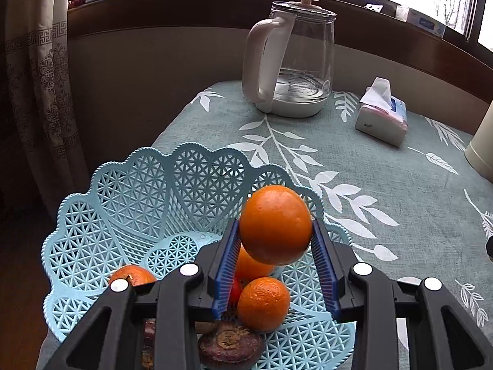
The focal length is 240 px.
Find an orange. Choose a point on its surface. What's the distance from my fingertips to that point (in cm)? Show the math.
Where the fingertips would meet: at (273, 228), depth ~ 13.1 cm
Orange: at (275, 218), depth ~ 10.6 cm
Forward = object depth - fingertip depth = 10.6 - 13.1 = -2.5 cm
Right of the fingertips ~ 0.1 cm
Down from the fingertips ~ -1.1 cm
Distance = sqrt(forward**2 + right**2 + down**2) = sqrt((-2.5)**2 + 0.1**2 + (-1.1)**2) = 2.7 cm
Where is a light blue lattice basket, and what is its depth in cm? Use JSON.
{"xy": [148, 211], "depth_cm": 18.4}
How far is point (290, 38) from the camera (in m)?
0.334
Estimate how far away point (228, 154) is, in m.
0.214
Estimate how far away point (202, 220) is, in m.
0.207
